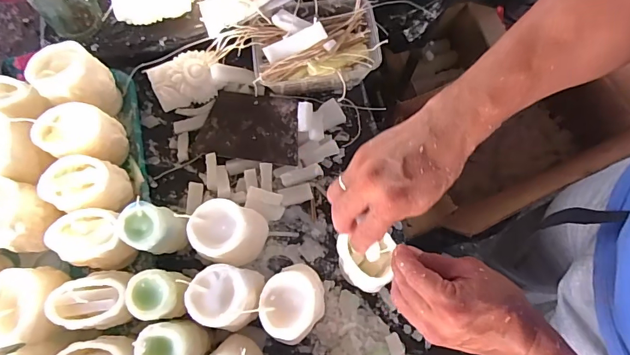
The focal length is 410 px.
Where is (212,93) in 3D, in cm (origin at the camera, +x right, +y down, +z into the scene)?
(-14.4, -11.8, 58.1)

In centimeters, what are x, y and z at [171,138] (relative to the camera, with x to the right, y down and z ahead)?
(-20.2, -5.5, 57.9)

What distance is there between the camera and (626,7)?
1.052ft

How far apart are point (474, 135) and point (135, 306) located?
37.0 centimetres

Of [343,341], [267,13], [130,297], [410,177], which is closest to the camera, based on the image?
[410,177]

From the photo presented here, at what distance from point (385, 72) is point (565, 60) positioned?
70.4cm

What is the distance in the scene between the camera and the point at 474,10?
1.260m

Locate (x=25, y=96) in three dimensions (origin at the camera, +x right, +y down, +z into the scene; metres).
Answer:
(-0.347, -0.097, 0.494)

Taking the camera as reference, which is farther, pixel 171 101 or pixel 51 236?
pixel 171 101

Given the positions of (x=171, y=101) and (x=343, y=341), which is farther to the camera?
(x=171, y=101)

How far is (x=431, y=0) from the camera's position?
596mm

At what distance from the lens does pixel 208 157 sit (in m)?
0.553

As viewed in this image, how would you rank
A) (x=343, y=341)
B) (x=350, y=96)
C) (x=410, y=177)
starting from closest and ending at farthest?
(x=410, y=177) < (x=343, y=341) < (x=350, y=96)

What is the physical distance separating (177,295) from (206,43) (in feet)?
1.101

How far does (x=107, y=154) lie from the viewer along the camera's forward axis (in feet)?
1.680

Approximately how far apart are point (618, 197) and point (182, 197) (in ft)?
1.711

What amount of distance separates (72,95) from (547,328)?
1.841 ft

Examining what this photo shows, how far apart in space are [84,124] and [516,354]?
1.660 feet

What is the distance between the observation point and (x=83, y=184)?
1.563ft

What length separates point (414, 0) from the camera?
0.595 meters

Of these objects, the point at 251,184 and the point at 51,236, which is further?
the point at 251,184

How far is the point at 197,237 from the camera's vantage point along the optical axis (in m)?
0.442

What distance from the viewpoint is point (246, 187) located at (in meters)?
0.549
